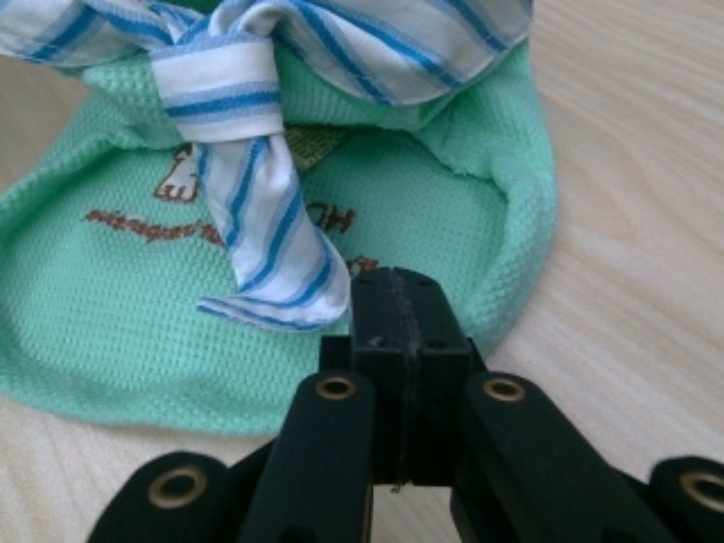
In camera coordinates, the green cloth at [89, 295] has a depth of 14.5cm.
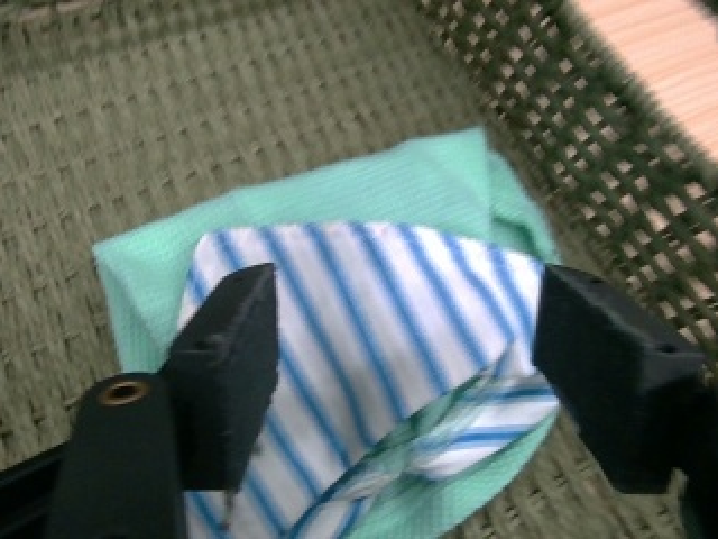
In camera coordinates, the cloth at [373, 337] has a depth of 16.1cm.
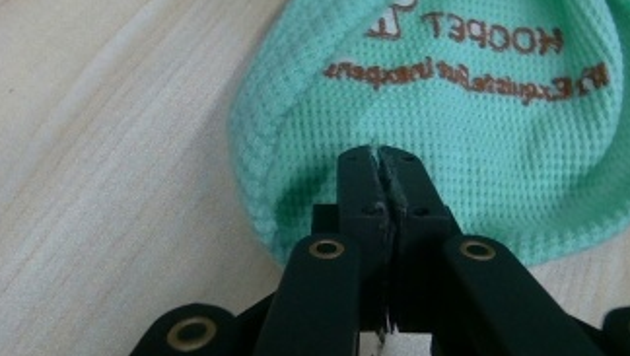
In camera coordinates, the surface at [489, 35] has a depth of 12.6cm.
